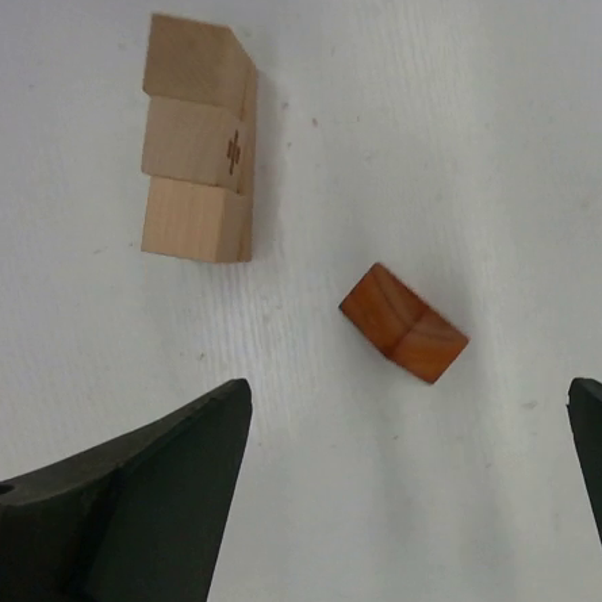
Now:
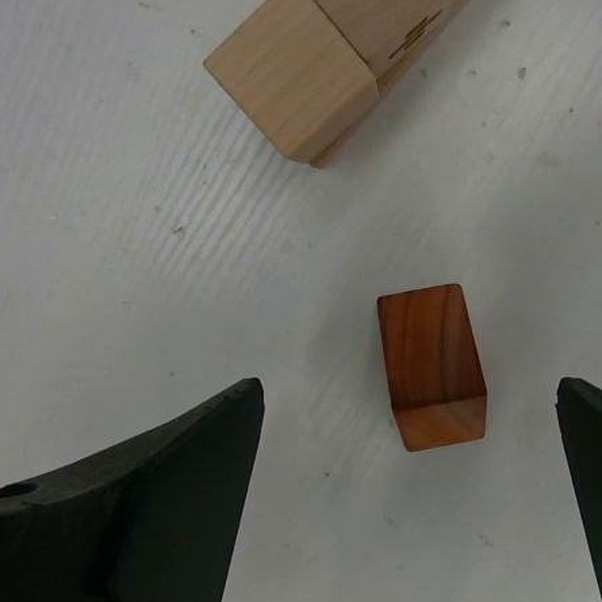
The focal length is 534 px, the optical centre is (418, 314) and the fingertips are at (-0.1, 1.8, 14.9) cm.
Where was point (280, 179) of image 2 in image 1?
[233, 283]
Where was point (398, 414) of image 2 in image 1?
[391, 358]
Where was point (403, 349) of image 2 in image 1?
[370, 322]
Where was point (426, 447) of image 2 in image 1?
[440, 372]
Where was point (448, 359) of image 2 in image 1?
[397, 306]
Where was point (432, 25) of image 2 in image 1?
[241, 140]
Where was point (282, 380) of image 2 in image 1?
[320, 399]
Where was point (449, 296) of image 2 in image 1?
[375, 273]
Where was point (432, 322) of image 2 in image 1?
[375, 294]
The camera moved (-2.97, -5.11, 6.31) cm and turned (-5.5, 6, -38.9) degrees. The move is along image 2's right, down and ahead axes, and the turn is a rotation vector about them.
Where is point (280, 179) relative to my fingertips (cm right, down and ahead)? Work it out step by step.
In image 1: (233, 283)
Lens distortion: small
Corrected for the turn = (233, 283) rotated by (5.5, -6, 38.9) degrees = (250, 97)
Disparity in y = 97 - 179 = -82 px
Pixels from centre = 97 - 314 = -217 px
Depth = (focal length · move down - pixels from centre · move ahead) / disparity = (534 · (-5.11) - (-217) · 6.31) / (-82) = (-2728.74 - (-1369.27)) / (-82) = -1359.47 / (-82) = 16.6 cm
Right of the camera = (x - centre x) · depth / focal length = (280 - 418) · 16.6 / 534 = -4.3 cm
Down from the camera = (y - centre y) · depth / focal length = (179 - 314) · 16.6 / 534 = -4.2 cm
From the fingertips = (right, down, depth) - fingertips = (-4.3, -4.2, 16.6) - (-0.1, 1.8, 14.9) = (-4.2, -6.0, 1.7) cm
Between the fingers? no
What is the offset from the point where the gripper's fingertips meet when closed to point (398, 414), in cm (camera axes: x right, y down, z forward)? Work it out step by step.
In image 1: (391, 358)
Lens distortion: small
Corrected for the turn = (391, 358) rotated by (5.5, -6, 38.9) degrees = (334, 265)
Disparity in y = 265 - 414 = -149 px
Pixels from centre = 265 - 314 = -49 px
Depth = (focal length · move down - pixels from centre · move ahead) / disparity = (534 · (-5.11) - (-49) · 6.31) / (-149) = (-2728.74 - (-309.19)) / (-149) = -2419.55 / (-149) = 16.2 cm
Right of the camera = (x - centre x) · depth / focal length = (398 - 418) · 16.2 / 534 = -0.6 cm
Down from the camera = (y - centre y) · depth / focal length = (414 - 314) · 16.2 / 534 = 3.0 cm
From the fingertips = (right, down, depth) - fingertips = (-0.6, 3.0, 16.2) - (-0.1, 1.8, 14.9) = (-0.5, 1.2, 1.3) cm
Between the fingers? maybe
